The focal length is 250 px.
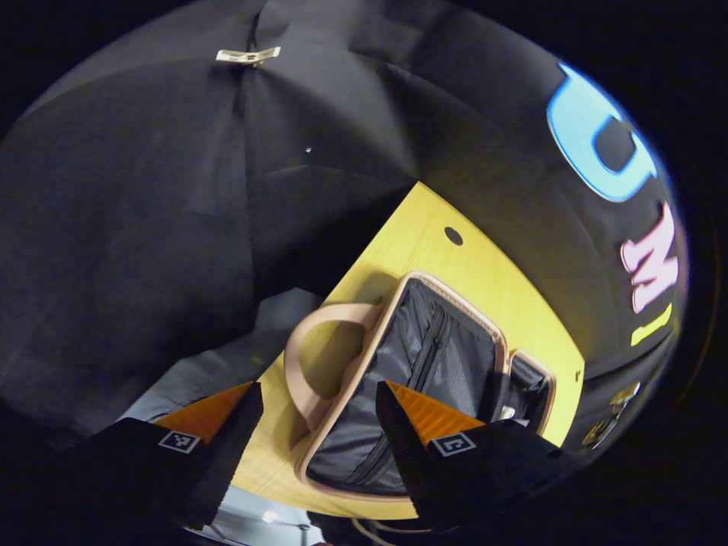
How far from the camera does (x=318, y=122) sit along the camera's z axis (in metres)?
0.378

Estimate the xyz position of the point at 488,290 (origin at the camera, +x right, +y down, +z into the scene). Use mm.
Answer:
(272, 40, 482)

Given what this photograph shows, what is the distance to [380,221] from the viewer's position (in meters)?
0.725

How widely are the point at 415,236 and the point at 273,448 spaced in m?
0.431

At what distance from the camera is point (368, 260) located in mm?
362

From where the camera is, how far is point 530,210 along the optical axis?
469 millimetres

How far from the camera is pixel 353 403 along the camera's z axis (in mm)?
199

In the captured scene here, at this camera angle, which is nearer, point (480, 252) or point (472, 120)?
point (472, 120)

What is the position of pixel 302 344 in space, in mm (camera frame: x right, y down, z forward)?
(-62, 85, 240)

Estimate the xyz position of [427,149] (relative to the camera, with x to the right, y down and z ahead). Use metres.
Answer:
(0.156, -0.321, 0.486)

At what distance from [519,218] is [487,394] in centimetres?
46.9

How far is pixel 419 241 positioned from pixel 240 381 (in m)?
0.802

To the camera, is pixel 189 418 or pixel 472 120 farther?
pixel 472 120

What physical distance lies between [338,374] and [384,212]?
0.564m

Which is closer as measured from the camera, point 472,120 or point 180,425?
point 180,425

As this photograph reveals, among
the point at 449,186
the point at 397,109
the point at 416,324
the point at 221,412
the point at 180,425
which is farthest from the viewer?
the point at 449,186

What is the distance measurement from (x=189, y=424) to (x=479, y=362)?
328mm

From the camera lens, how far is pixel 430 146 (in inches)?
18.80

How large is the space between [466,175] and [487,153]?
0.297 ft

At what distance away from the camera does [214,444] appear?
0.057m

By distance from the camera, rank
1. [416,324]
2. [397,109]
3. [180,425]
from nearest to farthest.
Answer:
1. [180,425]
2. [416,324]
3. [397,109]

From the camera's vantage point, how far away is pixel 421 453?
0.069 m

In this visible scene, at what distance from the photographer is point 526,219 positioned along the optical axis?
496mm
